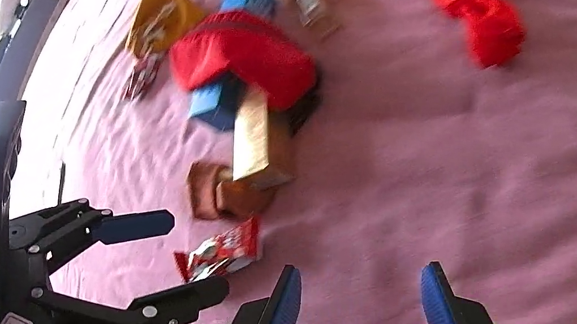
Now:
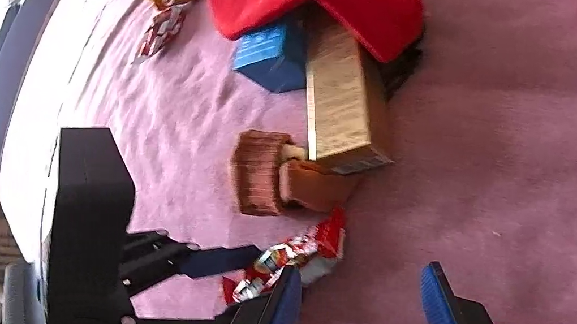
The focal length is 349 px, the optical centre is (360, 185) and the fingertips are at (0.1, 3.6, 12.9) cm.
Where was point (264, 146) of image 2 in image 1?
[207, 171]
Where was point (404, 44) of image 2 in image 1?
[299, 95]
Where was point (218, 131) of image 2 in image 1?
[182, 161]
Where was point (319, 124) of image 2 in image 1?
[241, 154]
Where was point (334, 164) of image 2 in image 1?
[251, 182]
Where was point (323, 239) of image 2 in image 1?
[247, 236]
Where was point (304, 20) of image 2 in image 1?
[235, 78]
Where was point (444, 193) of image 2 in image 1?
[328, 200]
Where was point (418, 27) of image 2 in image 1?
[309, 82]
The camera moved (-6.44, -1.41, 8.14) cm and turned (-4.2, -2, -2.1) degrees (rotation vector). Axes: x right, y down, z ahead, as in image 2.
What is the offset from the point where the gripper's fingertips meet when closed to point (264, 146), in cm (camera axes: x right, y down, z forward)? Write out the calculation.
Same point in image 1: (207, 171)
Lens distortion: too large to triangulate
Estimated depth ≈ 20.9 cm
Right of the camera ≈ -5.9 cm
Down from the camera ≈ -2.4 cm
From the fingertips = (right, down, depth) - fingertips = (-5.9, -2.4, 20.9) - (0.1, 3.6, 12.9) = (-6.0, -6.0, 8.0) cm
Is that point where the fingertips would close? no
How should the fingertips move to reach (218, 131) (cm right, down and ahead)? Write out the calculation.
Same point in image 1: (182, 161)
Lens distortion: too large to triangulate
Estimated depth ≈ 28.0 cm
Right of the camera ≈ -12.2 cm
Down from the camera ≈ -4.6 cm
From the fingertips = (right, down, depth) - fingertips = (-12.2, -4.6, 28.0) - (0.1, 3.6, 12.9) = (-12.3, -8.2, 15.1) cm
Is that point where the fingertips would close? no
